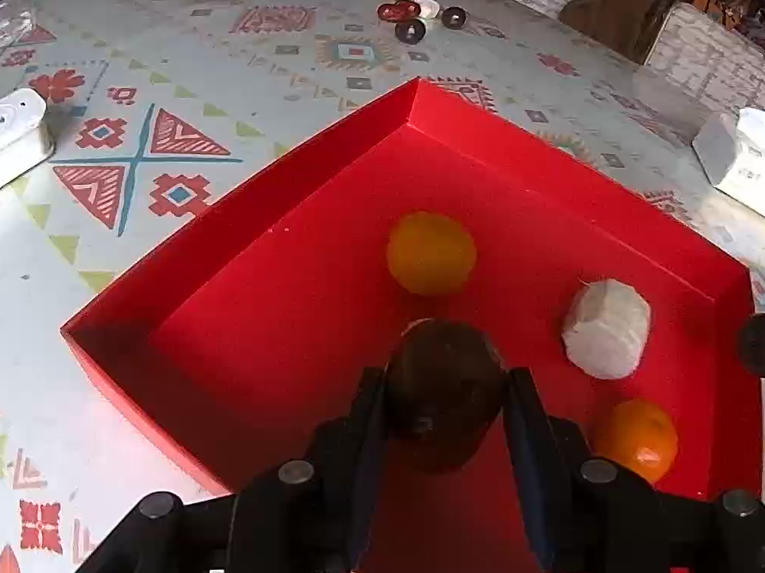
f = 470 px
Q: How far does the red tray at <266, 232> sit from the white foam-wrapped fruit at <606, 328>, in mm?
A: 149 millimeters.
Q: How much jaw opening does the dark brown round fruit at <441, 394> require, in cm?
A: 2.8 centimeters.
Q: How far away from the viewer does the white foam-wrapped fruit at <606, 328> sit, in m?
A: 0.180 meters.
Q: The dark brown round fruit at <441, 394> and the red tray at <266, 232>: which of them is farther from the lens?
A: The red tray.
